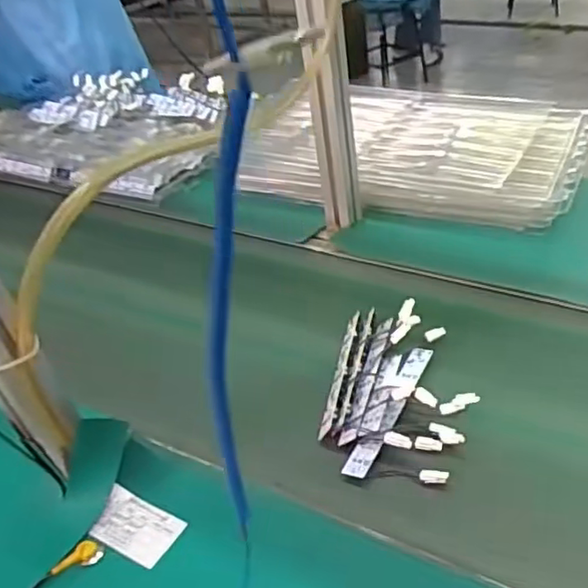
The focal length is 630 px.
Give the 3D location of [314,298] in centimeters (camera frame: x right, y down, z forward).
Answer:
(2.7, 0.8, 75.8)

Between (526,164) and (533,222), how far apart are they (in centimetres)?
8.9

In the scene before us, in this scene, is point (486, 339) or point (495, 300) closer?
point (486, 339)

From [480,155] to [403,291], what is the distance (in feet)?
1.001

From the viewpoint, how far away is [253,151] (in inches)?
42.67

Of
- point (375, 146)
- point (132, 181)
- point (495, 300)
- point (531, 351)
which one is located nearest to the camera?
point (531, 351)

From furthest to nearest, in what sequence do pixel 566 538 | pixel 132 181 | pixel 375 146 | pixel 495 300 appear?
pixel 132 181 → pixel 375 146 → pixel 495 300 → pixel 566 538

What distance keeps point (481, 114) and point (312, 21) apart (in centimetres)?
45.6

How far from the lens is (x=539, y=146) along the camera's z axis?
3.198 feet

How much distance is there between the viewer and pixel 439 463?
58.7 cm

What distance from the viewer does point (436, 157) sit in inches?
38.94

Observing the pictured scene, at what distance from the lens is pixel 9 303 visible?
531 millimetres

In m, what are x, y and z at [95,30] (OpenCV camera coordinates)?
(-0.428, -0.577, 1.552)

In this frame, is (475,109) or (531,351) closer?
(531,351)

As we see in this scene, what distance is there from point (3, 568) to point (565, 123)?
56.28 inches

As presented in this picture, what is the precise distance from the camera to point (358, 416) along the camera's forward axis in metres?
0.646

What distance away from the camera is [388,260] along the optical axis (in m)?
0.927

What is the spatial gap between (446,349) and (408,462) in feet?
0.550

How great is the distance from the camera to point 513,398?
638 millimetres

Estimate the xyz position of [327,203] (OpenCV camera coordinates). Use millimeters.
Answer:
(54, -131, 949)

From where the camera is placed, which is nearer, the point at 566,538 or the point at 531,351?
the point at 566,538

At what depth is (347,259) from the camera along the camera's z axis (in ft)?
3.040

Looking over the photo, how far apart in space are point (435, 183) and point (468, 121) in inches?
10.20
